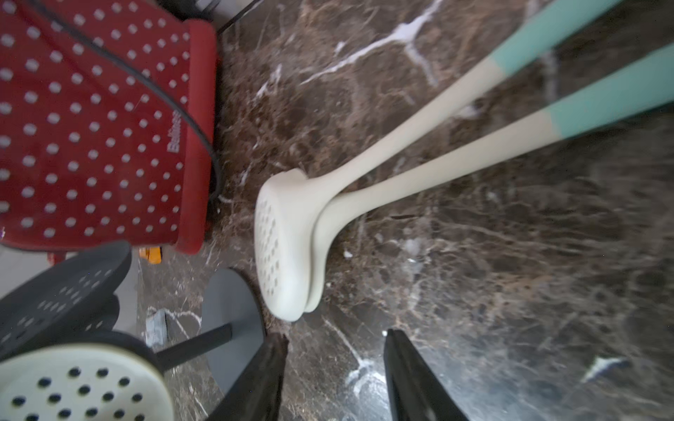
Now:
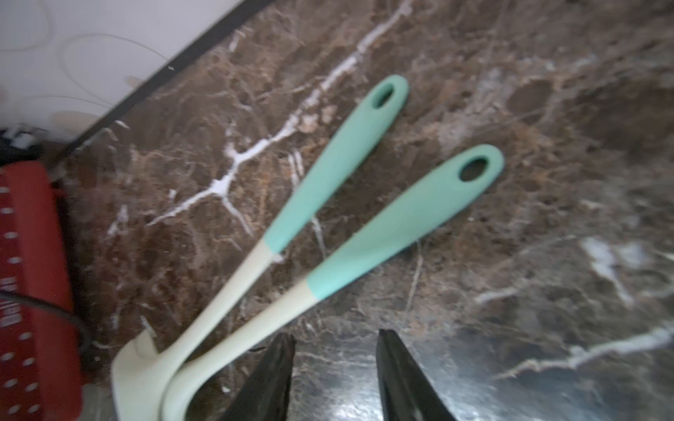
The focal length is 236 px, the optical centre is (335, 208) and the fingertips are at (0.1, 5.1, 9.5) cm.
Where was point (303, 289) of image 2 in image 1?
[539, 119]
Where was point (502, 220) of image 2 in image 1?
out of view
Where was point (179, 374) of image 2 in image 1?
[335, 200]
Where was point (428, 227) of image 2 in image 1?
out of view
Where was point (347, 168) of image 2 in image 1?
out of view
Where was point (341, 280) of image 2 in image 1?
[607, 113]
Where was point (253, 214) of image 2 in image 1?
[446, 60]
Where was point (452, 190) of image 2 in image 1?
out of view
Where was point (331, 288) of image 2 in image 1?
[587, 123]
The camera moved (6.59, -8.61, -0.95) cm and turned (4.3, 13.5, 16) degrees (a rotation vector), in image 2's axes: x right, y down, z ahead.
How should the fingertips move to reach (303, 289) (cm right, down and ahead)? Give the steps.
Same point in image 1: (539, 119)
Lens distortion: small
Without the rotation = (539, 119) rotated by (-4.3, -13.5, -16) degrees = (430, 112)
Shift in y = 112 - 289 = -177 px
Pixels from centre = 112 - 208 = -96 px
Depth = (focal length * move down - pixels from centre * move ahead) / shift = (236 * (-8.61) - (-96) * (-0.95)) / (-177) = (-2031.96 - 91.2) / (-177) = -2123.16 / (-177) = 12.0 cm
Right of the camera: about -1.6 cm
Down from the camera: about 3.8 cm
Offset = (right, down, depth) - fingertips = (-1.6, 3.8, 12.0) - (0.1, 5.1, 9.5) = (-1.7, -1.3, 2.5) cm
Would closing now pinch that exact spot? no
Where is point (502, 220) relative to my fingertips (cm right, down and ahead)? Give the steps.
Same point in image 1: out of view, so can't triangulate
Depth by eye: about 10.8 cm
Right of the camera = (x - centre x) * depth / focal length = (502 - 335) * 10.8 / 236 = 7.6 cm
Down from the camera = (y - centre y) * depth / focal length = (220 - 208) * 10.8 / 236 = 0.5 cm
Offset = (right, down, depth) - fingertips = (7.6, 0.5, 10.8) - (0.1, 5.1, 9.5) = (7.5, -4.6, 1.3) cm
Would closing now pinch that exact spot? no
